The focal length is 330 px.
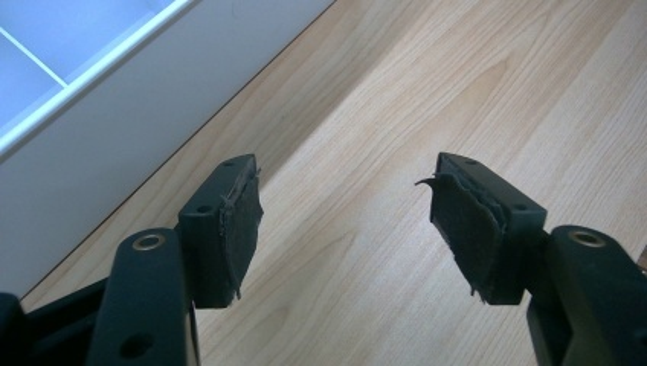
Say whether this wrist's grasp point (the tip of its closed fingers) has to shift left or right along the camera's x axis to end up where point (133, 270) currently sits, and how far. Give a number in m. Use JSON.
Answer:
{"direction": "left", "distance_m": 0.042}

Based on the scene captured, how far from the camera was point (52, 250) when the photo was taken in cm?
13.4

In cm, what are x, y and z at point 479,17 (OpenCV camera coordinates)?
(9.9, -10.6, 20.9)

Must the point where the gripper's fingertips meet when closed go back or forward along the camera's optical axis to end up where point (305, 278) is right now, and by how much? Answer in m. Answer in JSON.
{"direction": "forward", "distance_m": 0.051}

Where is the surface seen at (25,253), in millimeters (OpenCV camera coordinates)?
(-109, 26, 120)

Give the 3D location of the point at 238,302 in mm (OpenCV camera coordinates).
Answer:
(-39, 55, 153)

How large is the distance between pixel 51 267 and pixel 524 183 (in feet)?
0.77

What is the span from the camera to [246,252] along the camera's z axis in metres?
0.09

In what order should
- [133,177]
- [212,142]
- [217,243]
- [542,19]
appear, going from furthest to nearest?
[542,19] > [212,142] > [133,177] > [217,243]

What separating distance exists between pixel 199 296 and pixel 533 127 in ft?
0.65

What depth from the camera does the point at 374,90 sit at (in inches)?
7.40

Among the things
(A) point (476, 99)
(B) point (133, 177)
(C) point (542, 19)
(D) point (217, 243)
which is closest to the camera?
(D) point (217, 243)

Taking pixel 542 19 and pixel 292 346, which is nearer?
pixel 292 346

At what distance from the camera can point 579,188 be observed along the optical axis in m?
0.18

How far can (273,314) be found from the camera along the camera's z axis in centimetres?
15.3

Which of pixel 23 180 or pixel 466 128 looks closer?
pixel 23 180

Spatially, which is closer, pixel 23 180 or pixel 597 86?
pixel 23 180

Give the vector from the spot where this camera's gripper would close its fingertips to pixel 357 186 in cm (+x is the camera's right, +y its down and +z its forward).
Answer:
(1.3, 0.6, 6.5)

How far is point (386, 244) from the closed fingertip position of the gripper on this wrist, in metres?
0.07

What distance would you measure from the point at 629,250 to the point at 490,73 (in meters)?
0.12

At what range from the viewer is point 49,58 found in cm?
17.3

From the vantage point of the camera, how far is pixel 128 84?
103mm

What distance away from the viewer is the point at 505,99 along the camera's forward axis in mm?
195

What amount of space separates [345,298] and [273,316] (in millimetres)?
35

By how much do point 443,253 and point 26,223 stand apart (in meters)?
0.17

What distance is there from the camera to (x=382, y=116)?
18.4 centimetres

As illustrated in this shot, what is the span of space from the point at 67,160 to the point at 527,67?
0.24 meters
